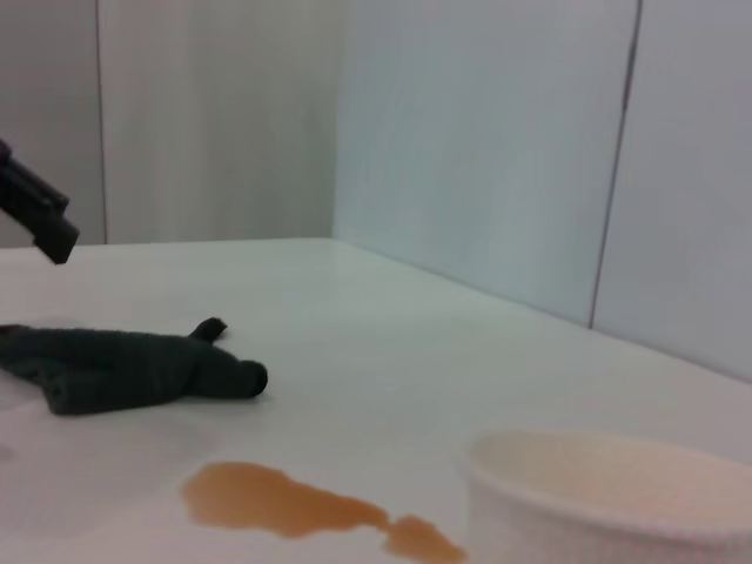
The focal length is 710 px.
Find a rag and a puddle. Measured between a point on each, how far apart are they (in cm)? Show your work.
Rag: at (131, 368), depth ≈ 37.2 cm
Puddle: at (295, 507), depth ≈ 29.8 cm
Gap in the image plane ≈ 10.7 cm
Depth gap = 37.2 - 29.8 = 7.4 cm
Distance = sqrt(gap in the image plane^2 + depth gap^2) = sqrt(10.7^2 + 7.4^2) = 13.0 cm
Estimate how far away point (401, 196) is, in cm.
77.5
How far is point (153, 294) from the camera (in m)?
0.58
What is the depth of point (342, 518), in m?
0.29
